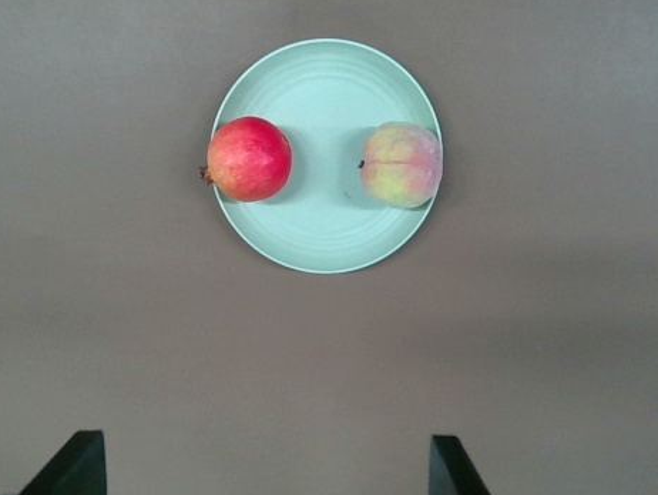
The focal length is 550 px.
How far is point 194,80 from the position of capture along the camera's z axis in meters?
0.543

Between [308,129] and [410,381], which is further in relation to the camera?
[410,381]

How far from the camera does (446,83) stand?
53.8 centimetres

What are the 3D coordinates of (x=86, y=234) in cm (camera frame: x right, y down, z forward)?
(-26.2, -1.4, 58.4)

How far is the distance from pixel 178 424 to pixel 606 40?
600mm

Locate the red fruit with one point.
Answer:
[249, 159]

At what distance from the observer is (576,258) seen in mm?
573

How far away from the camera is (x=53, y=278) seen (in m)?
0.596

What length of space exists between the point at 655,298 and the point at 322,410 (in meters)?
0.372

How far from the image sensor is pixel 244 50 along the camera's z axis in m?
0.535

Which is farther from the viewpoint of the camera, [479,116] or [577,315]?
[577,315]

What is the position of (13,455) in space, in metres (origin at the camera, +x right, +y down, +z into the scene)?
(-0.383, 0.253, 0.650)

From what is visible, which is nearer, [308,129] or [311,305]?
[308,129]

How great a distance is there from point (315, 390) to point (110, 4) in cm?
45.2

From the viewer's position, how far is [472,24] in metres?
0.524

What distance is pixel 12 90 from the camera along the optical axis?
21.68 inches

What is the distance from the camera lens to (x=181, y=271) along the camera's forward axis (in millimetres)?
590

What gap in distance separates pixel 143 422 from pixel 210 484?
10.9 cm
